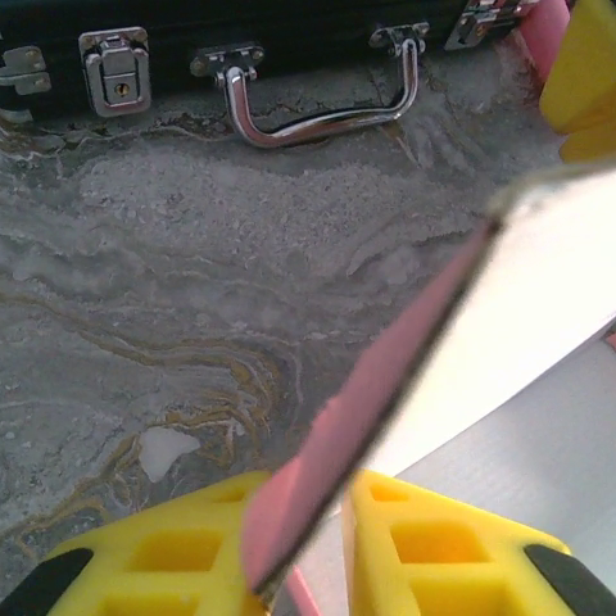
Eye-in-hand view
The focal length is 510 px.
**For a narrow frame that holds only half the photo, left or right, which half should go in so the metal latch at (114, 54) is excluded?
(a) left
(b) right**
b

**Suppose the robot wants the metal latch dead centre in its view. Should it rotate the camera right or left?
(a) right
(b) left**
b

